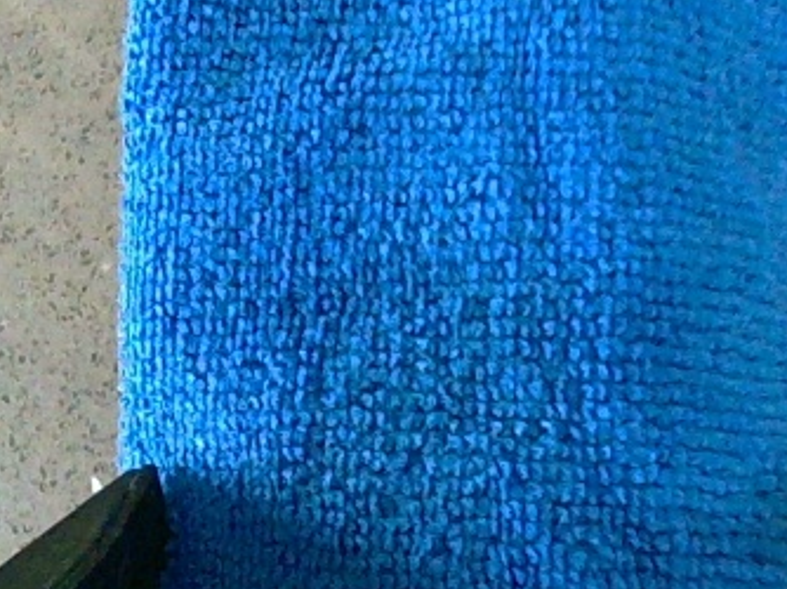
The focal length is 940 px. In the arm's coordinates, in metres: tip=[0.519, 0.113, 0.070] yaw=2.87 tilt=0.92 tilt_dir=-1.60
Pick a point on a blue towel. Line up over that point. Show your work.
Blue towel: at (472, 319)
Where the gripper would land: (528, 508)
Offset right in the image ~ -0.002 m
Offset up in the image ~ 0.015 m
Image right, in the arm's axes = (cos(yaw), sin(yaw)) = (cos(2.87), sin(2.87)) = (-0.963, 0.268)
Image up, in the arm's axes = (-sin(yaw), cos(yaw)) = (-0.268, -0.963)
Move = offset right * image right + offset up * image up = -0.002 * (-0.963, 0.268) + 0.015 * (-0.268, -0.963) = (-0.002, -0.015) m
New position = tip + move = (0.519, 0.113) + (-0.002, -0.015) = (0.517, 0.098) m
Distance to move = sqrt((-0.002)**2 + (-0.015)**2) = 0.015 m
Already lined up (within 0.02 m)? 0.015 < 0.02, so yes
